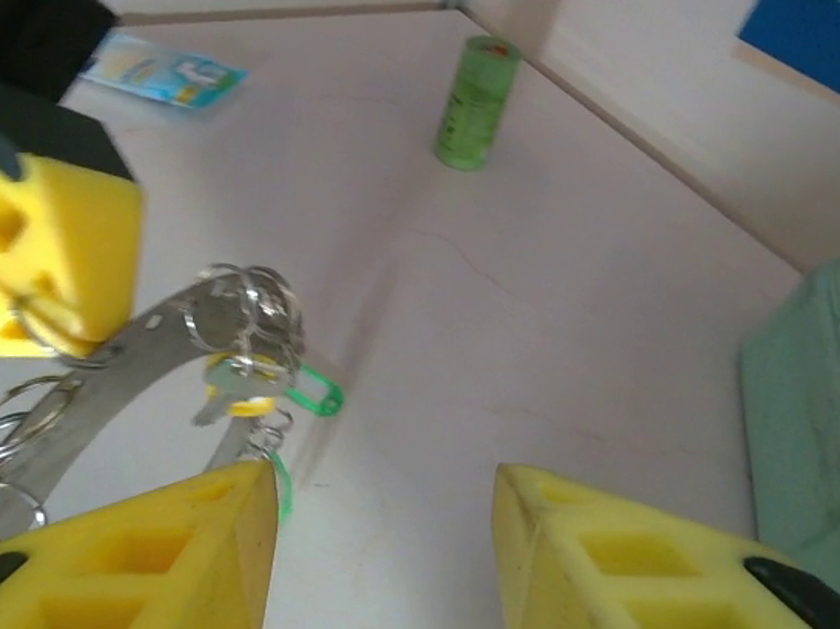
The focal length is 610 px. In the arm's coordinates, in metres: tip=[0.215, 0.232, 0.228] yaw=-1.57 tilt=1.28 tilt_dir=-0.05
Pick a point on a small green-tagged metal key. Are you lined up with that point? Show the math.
Small green-tagged metal key: at (309, 395)
Where the gripper would land if lowered straight down: below the picture
Gap right in the picture ≈ -0.006 m
Gap up in the picture ≈ 0.163 m
Picture right, in the arm's axes = (cos(yaw), sin(yaw)) = (cos(-1.57), sin(-1.57)) = (0.001, -1.000)
Picture up, in the arm's axes = (-sin(yaw), cos(yaw)) = (1.000, 0.001)
Move = gap right × picture right + gap up × picture up = -0.006 × (0.001, -1.000) + 0.163 × (1.000, 0.001) = (0.163, 0.006) m
New position = tip + move = (0.215, 0.232) + (0.163, 0.006) = (0.378, 0.238) m
Length of the move = √(0.163² + 0.006²) = 0.163 m
Lined up (within 0.02 m)? 0.163 ≥ 0.02, so no
